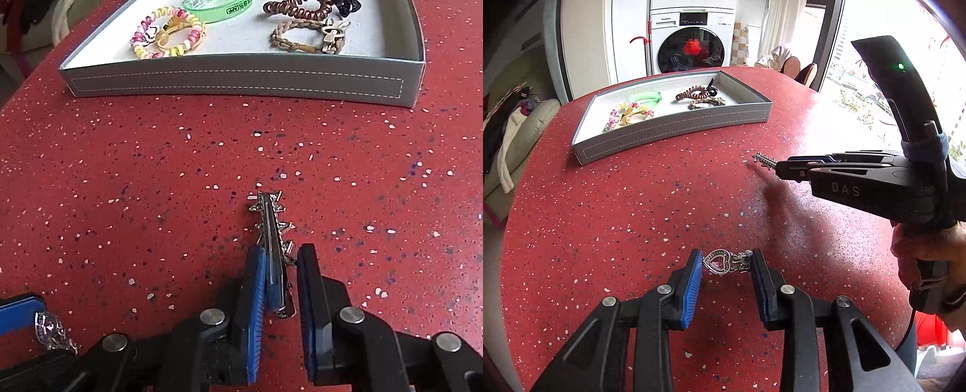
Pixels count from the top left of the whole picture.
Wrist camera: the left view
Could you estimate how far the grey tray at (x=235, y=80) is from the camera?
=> Around 7.8 in.
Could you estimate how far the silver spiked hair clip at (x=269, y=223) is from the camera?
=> Around 5.6 in.
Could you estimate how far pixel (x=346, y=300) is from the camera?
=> Around 3.5 in.
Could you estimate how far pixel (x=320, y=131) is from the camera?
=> Around 7.1 in.
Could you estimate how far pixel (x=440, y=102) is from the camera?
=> Around 6.8 in.
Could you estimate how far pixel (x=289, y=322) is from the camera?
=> Around 5.1 in.
